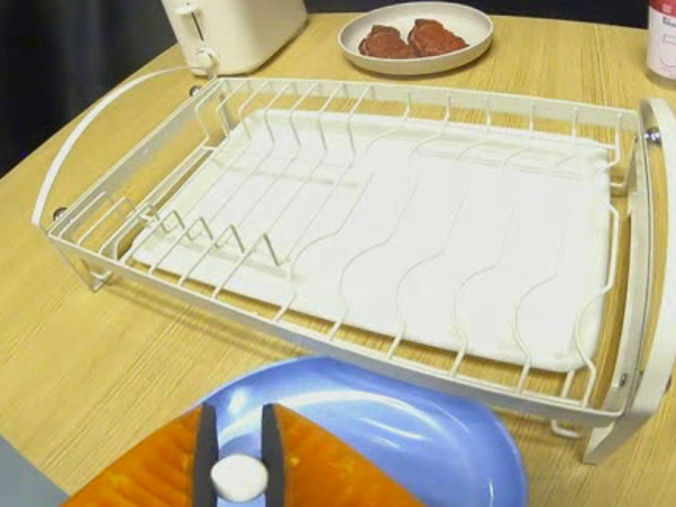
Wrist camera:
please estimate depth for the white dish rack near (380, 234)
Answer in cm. Approx. 37.1 cm.
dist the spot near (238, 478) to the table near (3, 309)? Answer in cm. Approx. 39.2 cm.
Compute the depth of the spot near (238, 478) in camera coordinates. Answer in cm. Approx. 10.7 cm.
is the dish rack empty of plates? yes, there are no plates in the rack.
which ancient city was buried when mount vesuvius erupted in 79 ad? pompeii
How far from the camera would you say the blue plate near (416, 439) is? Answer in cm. Approx. 25.1 cm.
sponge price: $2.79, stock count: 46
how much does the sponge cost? the sponge costs $2.79.
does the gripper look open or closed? the orange fingers look open, with a gap between them.
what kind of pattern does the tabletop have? it has a light wood grain pattern.
